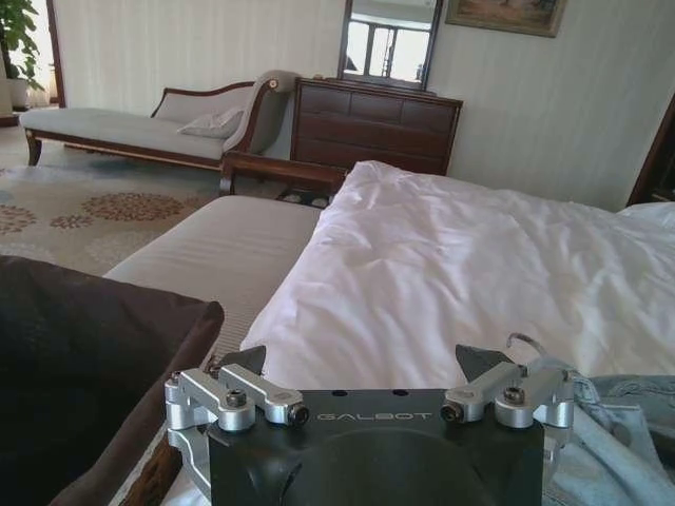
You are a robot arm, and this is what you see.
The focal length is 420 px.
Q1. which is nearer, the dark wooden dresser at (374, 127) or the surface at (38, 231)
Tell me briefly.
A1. The surface at (38, 231) is in front.

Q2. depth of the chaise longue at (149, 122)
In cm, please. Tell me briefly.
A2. 313 cm or so.

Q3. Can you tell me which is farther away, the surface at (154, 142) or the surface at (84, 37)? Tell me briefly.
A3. I'd go with the surface at (84, 37).

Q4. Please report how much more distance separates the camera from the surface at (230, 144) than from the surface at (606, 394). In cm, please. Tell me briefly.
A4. Around 237 cm deeper.

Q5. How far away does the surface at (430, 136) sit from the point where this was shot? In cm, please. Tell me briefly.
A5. 290 cm.

